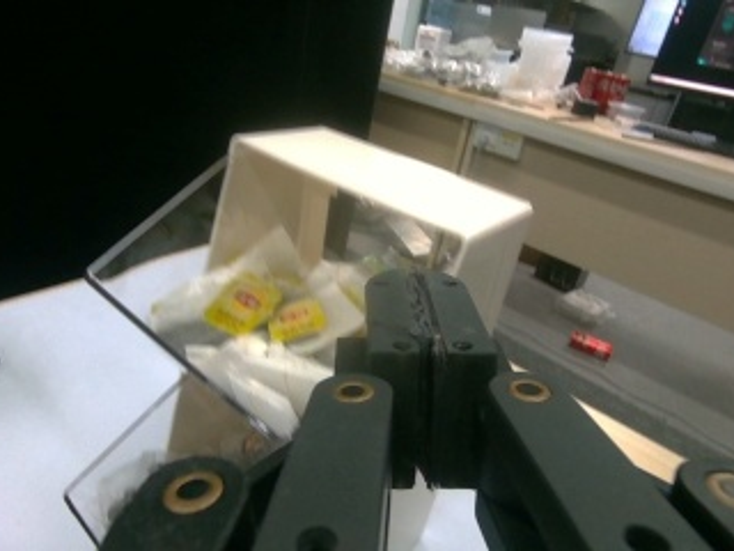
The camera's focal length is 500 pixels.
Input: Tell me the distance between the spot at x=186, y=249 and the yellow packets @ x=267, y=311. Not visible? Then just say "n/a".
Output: 53 mm
